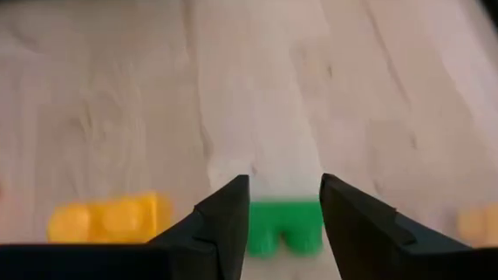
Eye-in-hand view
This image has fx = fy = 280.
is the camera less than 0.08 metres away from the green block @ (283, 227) No
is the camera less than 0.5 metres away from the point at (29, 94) Yes
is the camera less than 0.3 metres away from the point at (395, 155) Yes
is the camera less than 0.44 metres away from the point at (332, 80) Yes
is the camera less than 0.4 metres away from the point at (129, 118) Yes
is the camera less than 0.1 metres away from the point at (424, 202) No
